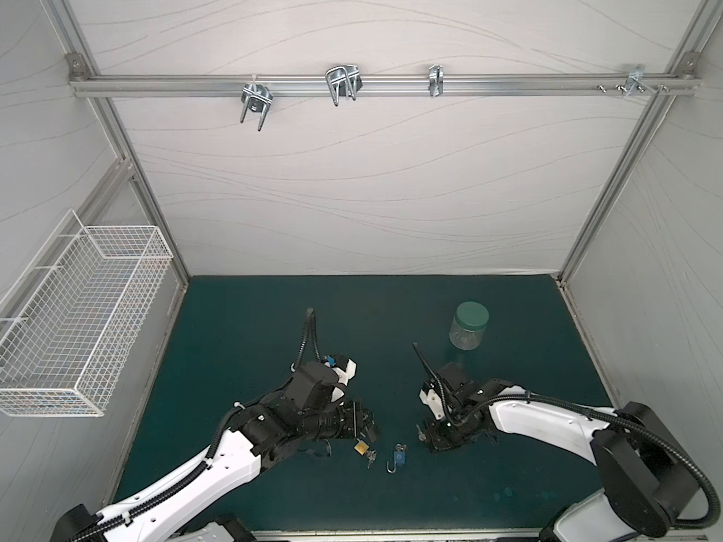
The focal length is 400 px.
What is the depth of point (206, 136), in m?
0.932
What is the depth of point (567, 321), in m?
1.156
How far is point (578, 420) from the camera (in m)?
0.523
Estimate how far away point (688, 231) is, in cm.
82.1
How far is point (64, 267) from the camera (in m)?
0.723
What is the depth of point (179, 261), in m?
1.198
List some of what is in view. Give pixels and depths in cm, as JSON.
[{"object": "brass padlock with keys", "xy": [360, 447], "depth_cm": 89.0}, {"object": "white wire basket", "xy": [63, 337], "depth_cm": 69.9}, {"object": "clear jar green lid", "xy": [471, 317], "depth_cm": 101.1}]
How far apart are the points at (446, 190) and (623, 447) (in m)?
0.771
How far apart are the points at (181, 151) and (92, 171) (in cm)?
19.3
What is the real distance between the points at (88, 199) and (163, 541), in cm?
71.0
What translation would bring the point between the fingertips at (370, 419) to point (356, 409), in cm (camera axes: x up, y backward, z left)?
4.1, 9.3, 2.5
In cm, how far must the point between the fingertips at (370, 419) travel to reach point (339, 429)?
11.0
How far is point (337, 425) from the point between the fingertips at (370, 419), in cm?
11.7
